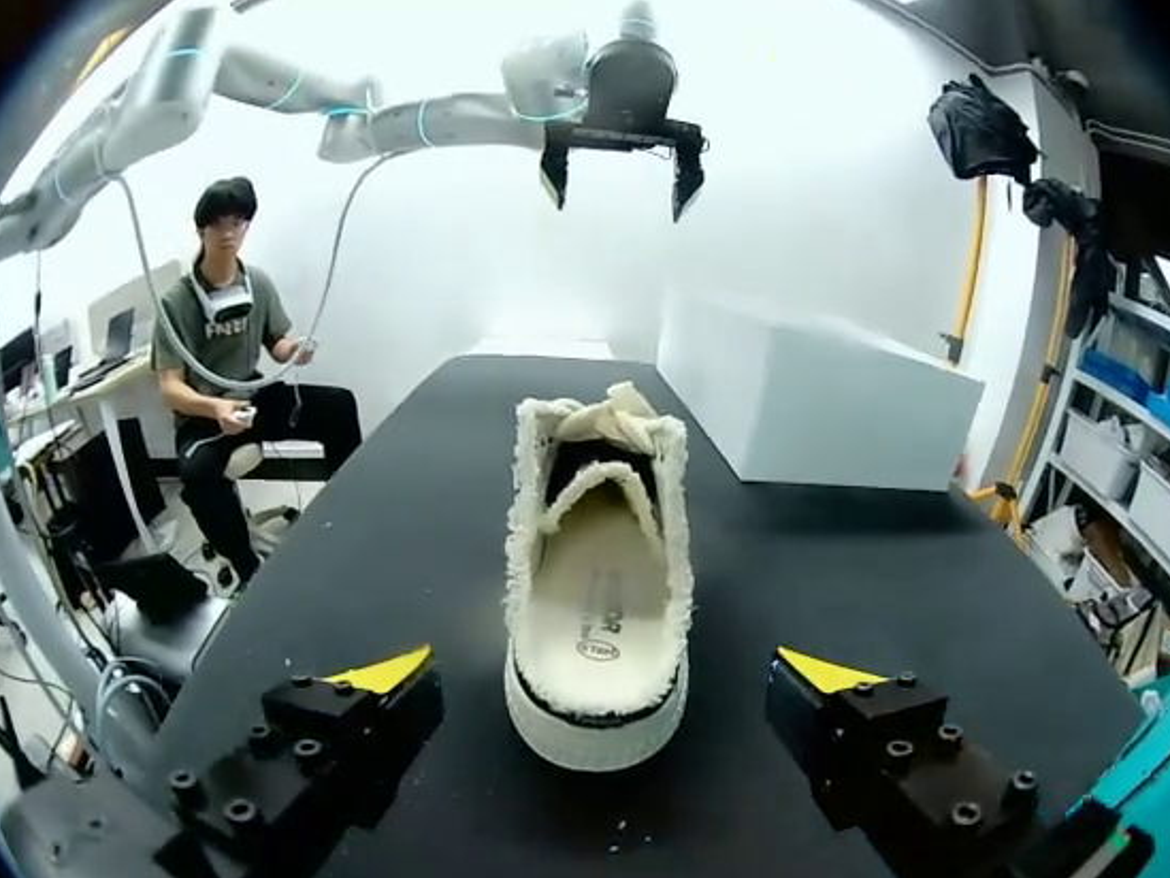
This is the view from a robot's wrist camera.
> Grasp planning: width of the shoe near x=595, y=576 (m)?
about 0.078 metres
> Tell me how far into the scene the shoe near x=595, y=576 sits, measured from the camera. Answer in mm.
about 196 millimetres
